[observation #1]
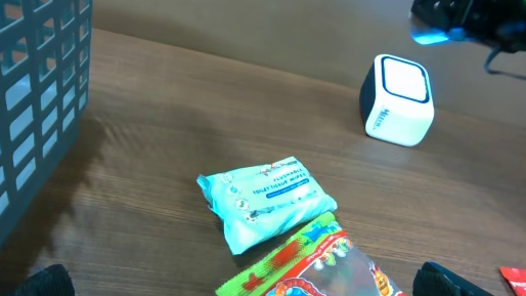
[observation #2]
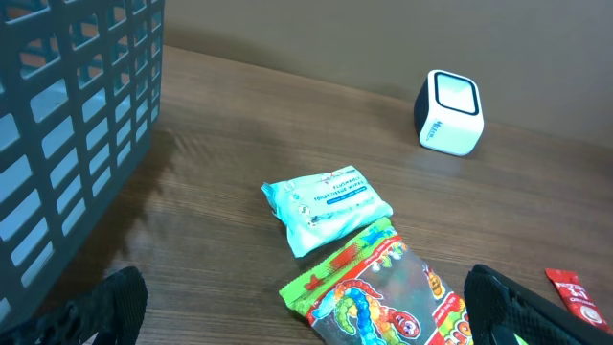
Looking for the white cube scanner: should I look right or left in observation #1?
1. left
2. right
2. right
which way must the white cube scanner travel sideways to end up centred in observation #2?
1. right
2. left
2. left
